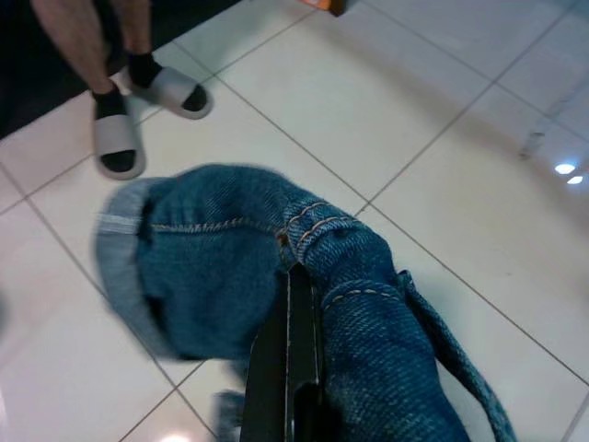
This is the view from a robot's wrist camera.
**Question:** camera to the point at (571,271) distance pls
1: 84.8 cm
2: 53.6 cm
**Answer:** 1

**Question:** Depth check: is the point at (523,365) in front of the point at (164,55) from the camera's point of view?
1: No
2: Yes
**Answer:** 2

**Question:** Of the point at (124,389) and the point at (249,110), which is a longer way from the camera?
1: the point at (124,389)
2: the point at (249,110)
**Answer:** 2

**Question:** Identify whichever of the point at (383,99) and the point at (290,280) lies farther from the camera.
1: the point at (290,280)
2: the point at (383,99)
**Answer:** 2

